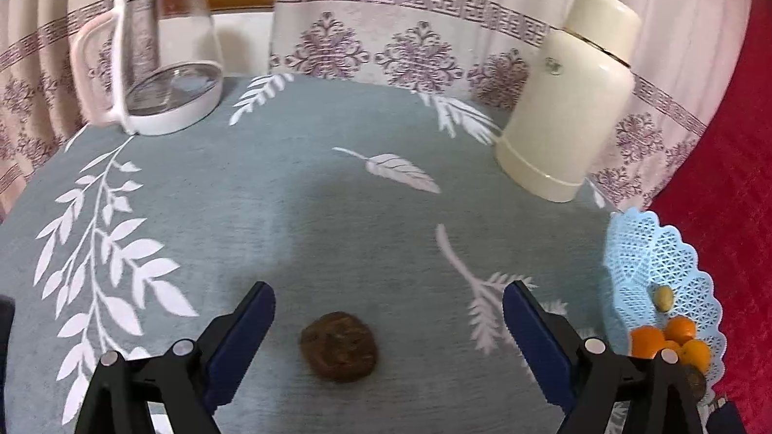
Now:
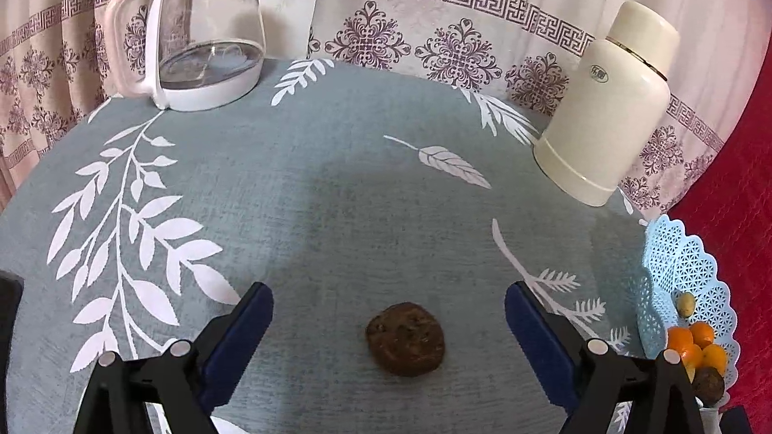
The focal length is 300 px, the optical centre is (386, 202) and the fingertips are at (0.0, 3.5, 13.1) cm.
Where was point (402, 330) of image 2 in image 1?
[331, 339]
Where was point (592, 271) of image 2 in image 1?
[552, 271]
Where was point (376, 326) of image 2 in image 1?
[308, 334]
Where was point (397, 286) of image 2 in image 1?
[336, 296]
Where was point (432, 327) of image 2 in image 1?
[363, 335]
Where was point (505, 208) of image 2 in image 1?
[454, 213]
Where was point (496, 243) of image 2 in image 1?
[441, 248]
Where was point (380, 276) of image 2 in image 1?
[319, 286]
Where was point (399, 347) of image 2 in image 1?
[328, 355]
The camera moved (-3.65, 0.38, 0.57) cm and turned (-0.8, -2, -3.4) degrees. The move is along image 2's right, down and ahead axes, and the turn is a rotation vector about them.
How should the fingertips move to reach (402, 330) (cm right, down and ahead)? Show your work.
In image 1: (331, 339)
Lens distortion: too large to triangulate
Estimated depth: about 14.1 cm
Right of the camera: about 0.8 cm
Down from the camera: about 6.4 cm
Offset = (right, down, depth) - fingertips = (0.8, 6.4, 14.1) - (0.0, 3.5, 13.1) = (0.8, 2.9, 1.0) cm
Would closing now pinch that exact spot? no
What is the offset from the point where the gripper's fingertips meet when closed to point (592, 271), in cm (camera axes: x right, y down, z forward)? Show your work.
In image 1: (552, 271)
Lens distortion: too large to triangulate
Estimated depth: about 22.2 cm
Right of the camera: about 18.9 cm
Down from the camera: about 6.3 cm
Offset = (right, down, depth) - fingertips = (18.9, 6.3, 22.2) - (0.0, 3.5, 13.1) = (18.9, 2.8, 9.1) cm
Would closing now pinch that exact spot? no
